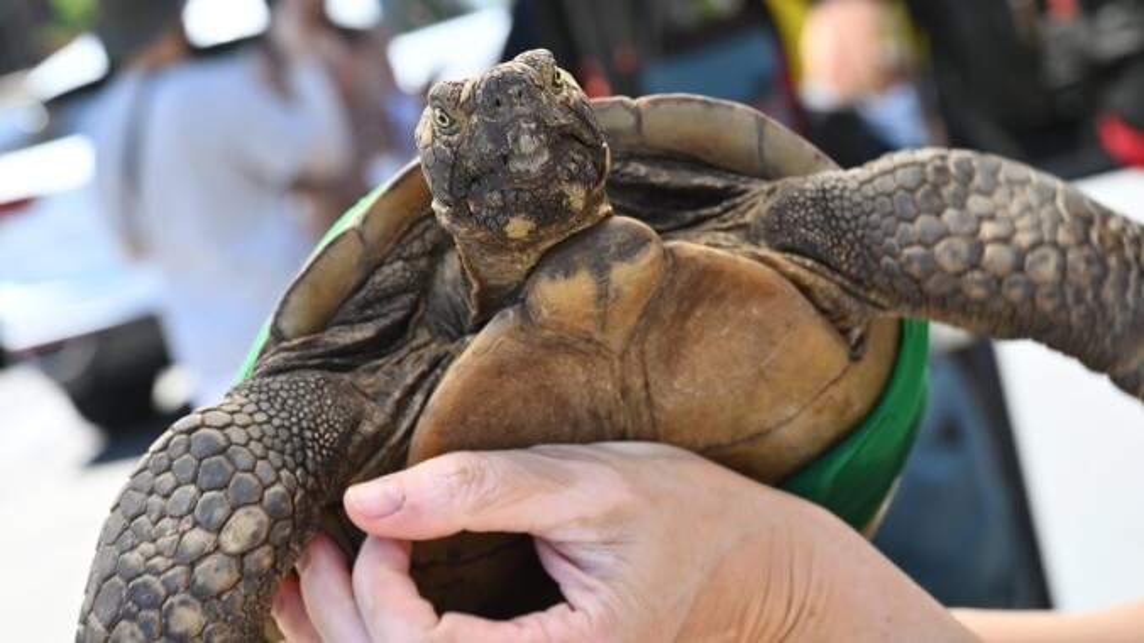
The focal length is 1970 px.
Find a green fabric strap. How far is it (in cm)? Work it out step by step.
Location: (833, 469)
Opposite edges: (264, 327), (909, 449)
Span in pixels = √((909 − 264)² + (449 − 327)²) = 656 px
True span ≈ 17.6 cm
Depth = focal length × true span / span in pixels = 1970 × 17.6 / 656 = 52.9 cm
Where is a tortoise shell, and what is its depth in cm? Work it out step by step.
Location: (691, 420)
Opposite edges: (269, 324), (919, 369)
Span in pixels = √((919 − 269)² + (369 − 324)²) = 652 px
True span ≈ 16.7 cm
Depth = focal length × true span / span in pixels = 1970 × 16.7 / 652 = 50.5 cm
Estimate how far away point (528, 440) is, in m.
0.498
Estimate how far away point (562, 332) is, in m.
0.479
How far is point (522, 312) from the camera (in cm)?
47.6
